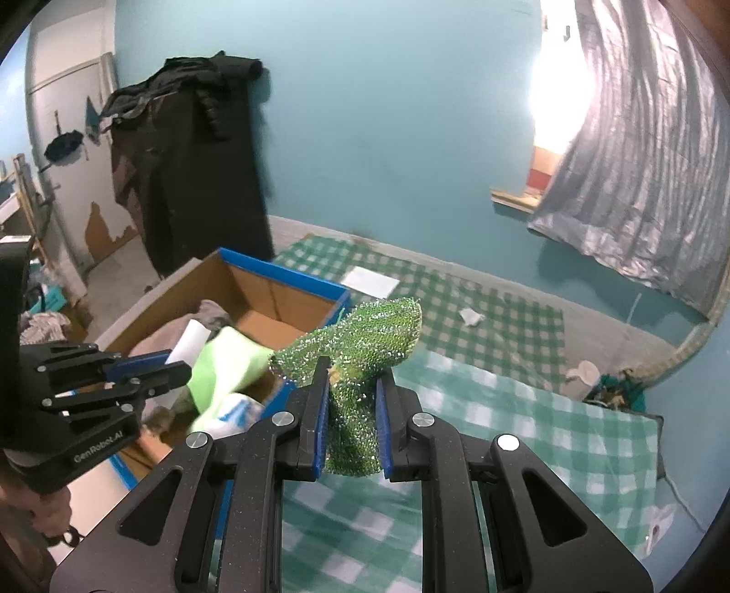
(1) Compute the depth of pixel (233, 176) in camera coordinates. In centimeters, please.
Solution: about 107.0 centimeters
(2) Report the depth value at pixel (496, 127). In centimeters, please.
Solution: about 64.4 centimeters
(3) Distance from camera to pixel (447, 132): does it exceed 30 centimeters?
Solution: yep
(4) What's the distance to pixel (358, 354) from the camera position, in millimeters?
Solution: about 112 millimeters
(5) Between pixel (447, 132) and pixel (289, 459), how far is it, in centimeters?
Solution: about 91.7 centimeters
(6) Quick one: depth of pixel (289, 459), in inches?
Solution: about 2.6 inches
